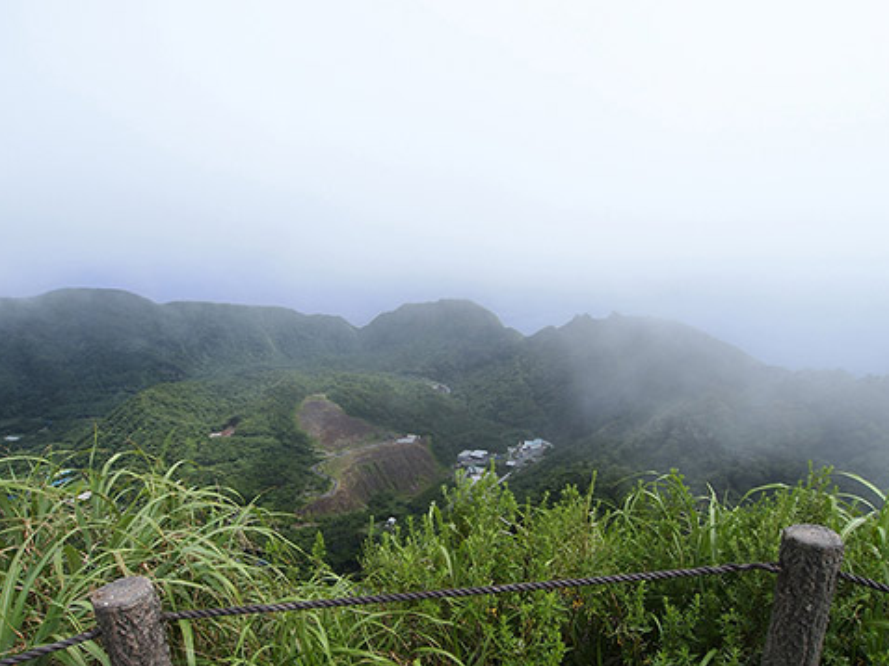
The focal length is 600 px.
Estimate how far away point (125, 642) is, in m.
1.455
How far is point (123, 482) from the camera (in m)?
1.758
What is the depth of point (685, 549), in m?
1.666
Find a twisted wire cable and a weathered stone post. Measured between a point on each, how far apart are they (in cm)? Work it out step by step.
Twisted wire cable: pixel (477, 590), depth ≈ 150.0 cm
Weathered stone post: pixel (791, 655), depth ≈ 150.2 cm
Offset in the image plane ≈ 80.9 cm
Depth offset = 150.2 − 150.0 = 0.2 cm
Total distance = √(offset in the image plane² + depth offset²) = √(80.9² + 0.2²) = 80.9 cm
